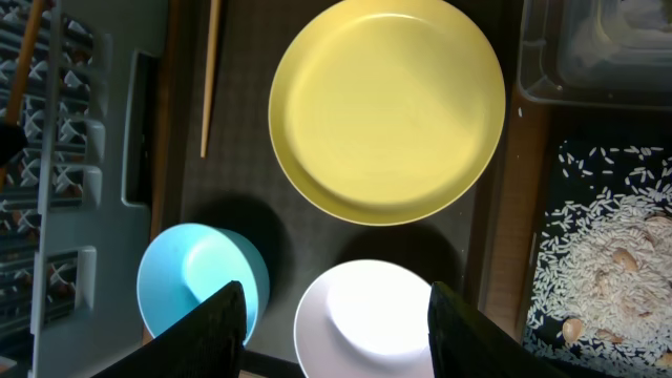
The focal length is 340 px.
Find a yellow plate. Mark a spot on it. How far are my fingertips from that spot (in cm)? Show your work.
Where the fingertips would meet: pixel (332, 312), depth ~ 9.5 cm
Yellow plate: pixel (389, 101), depth ~ 28.2 cm
Forward = object depth - fingertip depth = 28.2 - 9.5 = 18.7 cm
Right of the fingertips ~ 4.7 cm
Down from the fingertips ~ -10.6 cm
Distance = sqrt(forward**2 + right**2 + down**2) = sqrt(18.7**2 + 4.7**2 + (-10.6)**2) = 22.0 cm
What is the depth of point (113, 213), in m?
0.313
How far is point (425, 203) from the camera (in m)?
0.269
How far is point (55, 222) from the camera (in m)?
0.267
